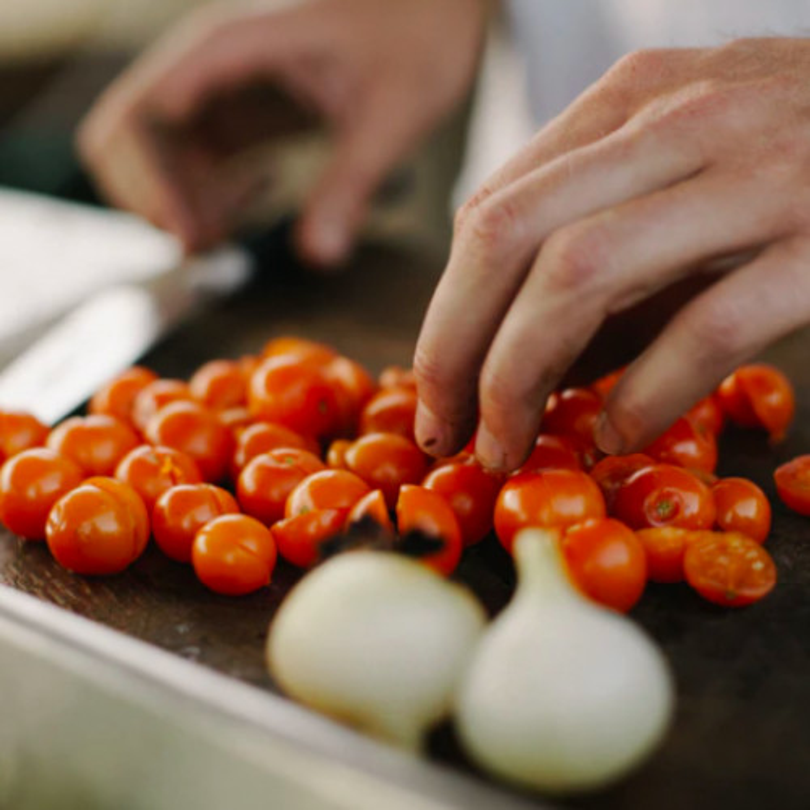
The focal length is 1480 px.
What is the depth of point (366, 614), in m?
0.294
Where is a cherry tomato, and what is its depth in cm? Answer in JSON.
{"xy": [546, 503], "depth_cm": 36.3}
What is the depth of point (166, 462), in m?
0.406
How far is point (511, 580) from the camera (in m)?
0.374
